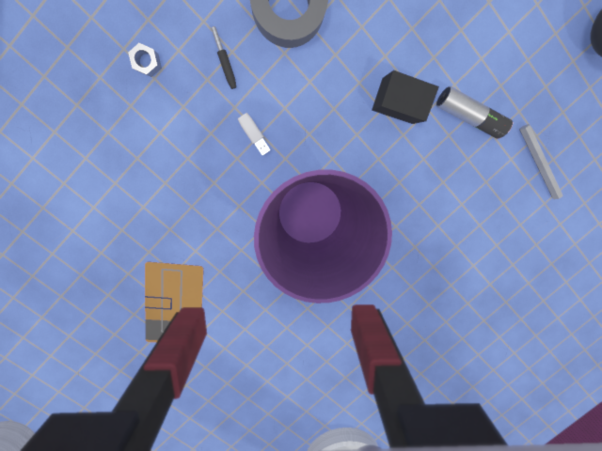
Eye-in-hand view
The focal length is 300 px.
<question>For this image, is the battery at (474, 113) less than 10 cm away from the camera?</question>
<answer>No</answer>
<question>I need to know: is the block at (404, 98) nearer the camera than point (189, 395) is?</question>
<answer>Yes</answer>
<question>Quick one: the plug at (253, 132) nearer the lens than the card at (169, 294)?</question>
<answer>Yes</answer>
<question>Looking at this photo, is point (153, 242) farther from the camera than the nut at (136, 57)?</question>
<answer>Yes</answer>
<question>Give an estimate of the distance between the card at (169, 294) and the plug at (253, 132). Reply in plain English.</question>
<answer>The actual distance between the card at (169, 294) and the plug at (253, 132) is close to 174 mm.</answer>
